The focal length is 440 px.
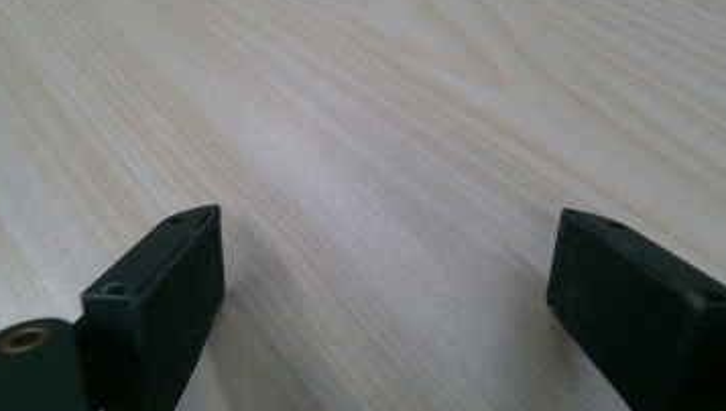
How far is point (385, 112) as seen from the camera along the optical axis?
13.0cm

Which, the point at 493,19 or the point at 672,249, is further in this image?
the point at 493,19

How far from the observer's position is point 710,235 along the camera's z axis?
11.4 centimetres

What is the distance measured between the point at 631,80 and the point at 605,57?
1.1 centimetres

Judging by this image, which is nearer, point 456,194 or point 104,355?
point 104,355

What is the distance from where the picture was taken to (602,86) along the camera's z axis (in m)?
0.14

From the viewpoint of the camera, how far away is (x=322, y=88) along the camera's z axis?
0.13 m

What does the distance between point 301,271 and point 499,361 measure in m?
0.05

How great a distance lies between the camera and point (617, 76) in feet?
0.46

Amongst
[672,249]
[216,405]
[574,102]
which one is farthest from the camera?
[574,102]

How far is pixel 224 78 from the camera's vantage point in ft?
0.44

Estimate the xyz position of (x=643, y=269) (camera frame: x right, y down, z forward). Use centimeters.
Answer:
(4.1, 0.9, 6.6)

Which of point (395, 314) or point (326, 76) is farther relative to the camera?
point (326, 76)

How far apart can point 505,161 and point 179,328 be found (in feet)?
0.30

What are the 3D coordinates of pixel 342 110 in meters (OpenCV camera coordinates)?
(-0.006, -0.028, 0.130)

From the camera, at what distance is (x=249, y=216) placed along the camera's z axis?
0.11 m

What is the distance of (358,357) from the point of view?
0.317ft

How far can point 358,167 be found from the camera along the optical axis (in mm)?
120

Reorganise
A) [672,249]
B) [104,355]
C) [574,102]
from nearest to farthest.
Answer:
[104,355]
[672,249]
[574,102]

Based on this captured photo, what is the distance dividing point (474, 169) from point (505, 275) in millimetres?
30

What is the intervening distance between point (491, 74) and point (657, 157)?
0.170ft

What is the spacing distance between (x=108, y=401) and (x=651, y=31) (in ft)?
0.60

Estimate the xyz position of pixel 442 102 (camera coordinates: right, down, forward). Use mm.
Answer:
(23, -31, 133)
